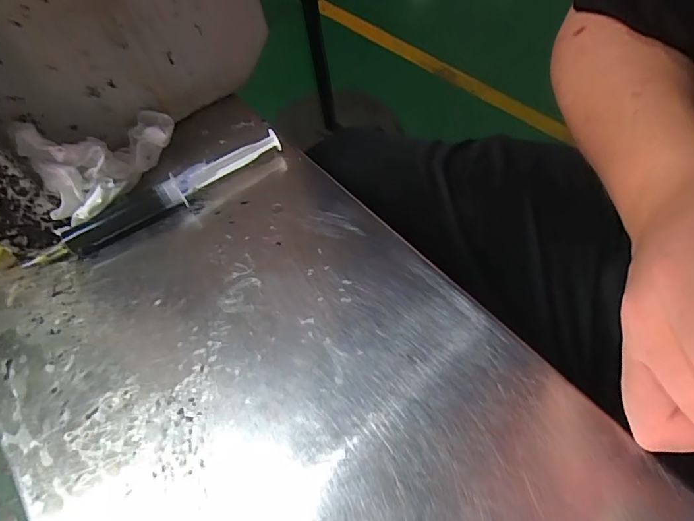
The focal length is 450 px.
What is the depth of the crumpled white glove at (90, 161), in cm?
29.8
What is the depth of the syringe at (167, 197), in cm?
30.3
